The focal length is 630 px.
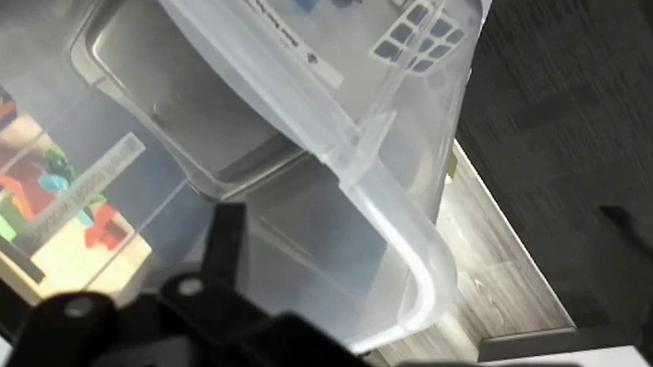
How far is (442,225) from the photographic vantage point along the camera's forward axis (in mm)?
1859

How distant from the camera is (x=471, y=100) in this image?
158.1cm

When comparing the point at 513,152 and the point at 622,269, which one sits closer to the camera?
the point at 622,269

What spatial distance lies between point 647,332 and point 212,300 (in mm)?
93

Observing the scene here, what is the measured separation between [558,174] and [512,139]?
0.151 m

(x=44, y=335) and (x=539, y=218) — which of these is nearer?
(x=44, y=335)

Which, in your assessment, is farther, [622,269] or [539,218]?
[539,218]

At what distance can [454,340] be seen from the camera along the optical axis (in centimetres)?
215.4

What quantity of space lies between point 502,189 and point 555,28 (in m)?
0.472

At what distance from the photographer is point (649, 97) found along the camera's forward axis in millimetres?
1440

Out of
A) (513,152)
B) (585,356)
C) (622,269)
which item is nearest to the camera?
(622,269)

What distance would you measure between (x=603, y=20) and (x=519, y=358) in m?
1.105

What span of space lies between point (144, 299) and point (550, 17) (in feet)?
4.716

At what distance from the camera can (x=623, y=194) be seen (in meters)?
1.608

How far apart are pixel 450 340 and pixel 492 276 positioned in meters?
0.361

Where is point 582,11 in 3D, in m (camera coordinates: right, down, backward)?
(0.552, -0.373, -1.370)

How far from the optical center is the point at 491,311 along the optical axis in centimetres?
200.8

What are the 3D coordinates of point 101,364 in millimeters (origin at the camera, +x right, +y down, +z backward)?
(-37, 30, -103)

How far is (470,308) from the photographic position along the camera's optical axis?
203.1 centimetres

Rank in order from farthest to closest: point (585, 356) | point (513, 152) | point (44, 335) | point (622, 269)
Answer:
point (585, 356) → point (513, 152) → point (622, 269) → point (44, 335)

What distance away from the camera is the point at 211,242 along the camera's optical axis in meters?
0.135

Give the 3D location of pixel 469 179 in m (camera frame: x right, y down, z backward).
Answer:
(0.388, -0.011, -1.725)

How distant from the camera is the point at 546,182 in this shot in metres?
1.652
